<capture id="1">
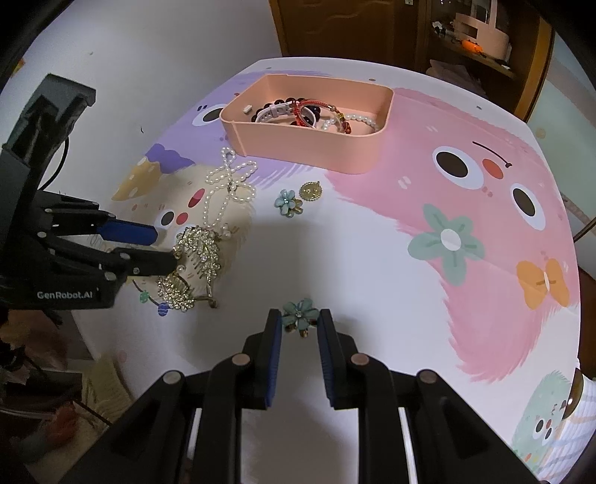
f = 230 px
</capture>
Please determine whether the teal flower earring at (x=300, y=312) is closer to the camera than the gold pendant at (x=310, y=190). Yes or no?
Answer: Yes
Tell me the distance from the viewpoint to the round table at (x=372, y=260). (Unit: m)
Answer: 0.166 m
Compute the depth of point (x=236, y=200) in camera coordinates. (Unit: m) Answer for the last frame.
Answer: 0.205 m
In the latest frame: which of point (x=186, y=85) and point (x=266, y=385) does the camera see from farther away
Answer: Point (x=186, y=85)
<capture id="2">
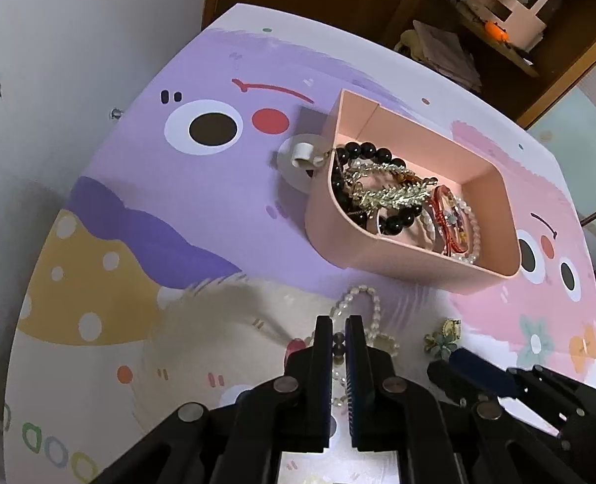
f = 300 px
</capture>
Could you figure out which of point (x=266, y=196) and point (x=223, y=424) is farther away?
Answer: Point (x=266, y=196)
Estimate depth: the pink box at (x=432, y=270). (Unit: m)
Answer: 0.194 m
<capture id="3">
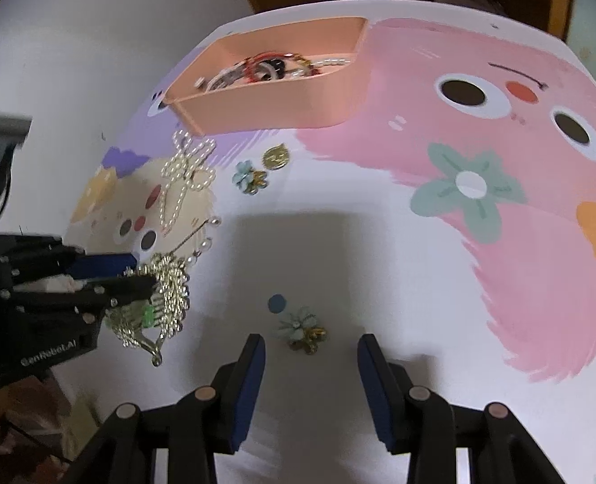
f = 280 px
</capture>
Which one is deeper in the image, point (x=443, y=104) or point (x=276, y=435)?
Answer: Point (x=443, y=104)
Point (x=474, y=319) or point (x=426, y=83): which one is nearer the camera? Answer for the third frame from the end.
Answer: Point (x=474, y=319)
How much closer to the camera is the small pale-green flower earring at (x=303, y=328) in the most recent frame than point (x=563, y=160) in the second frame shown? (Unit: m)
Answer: 0.639 m
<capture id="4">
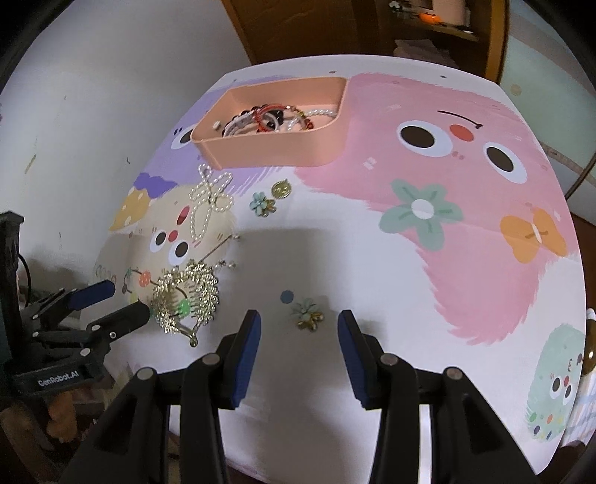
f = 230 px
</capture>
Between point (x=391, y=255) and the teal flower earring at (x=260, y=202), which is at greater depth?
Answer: The teal flower earring at (x=260, y=202)
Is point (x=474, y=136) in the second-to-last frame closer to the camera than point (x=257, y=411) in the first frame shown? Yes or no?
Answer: No
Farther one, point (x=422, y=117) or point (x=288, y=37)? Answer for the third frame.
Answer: Point (x=288, y=37)
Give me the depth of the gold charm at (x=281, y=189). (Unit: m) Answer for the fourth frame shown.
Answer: 0.213 m
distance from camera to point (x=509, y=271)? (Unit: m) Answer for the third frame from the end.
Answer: 0.204 m
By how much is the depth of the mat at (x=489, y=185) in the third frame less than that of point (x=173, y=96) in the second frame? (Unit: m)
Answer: 0.103 m
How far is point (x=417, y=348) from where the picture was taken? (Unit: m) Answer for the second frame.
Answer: 0.196 m
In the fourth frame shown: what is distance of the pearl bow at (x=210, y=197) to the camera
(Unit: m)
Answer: 0.235 m
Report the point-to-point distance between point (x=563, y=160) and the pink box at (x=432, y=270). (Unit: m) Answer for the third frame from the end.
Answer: 1.104 m
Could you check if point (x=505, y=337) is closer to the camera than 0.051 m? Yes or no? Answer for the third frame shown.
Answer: No
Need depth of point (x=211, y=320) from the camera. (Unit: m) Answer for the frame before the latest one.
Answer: 0.153 m
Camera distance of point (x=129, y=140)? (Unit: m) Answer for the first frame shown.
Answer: 0.561 m
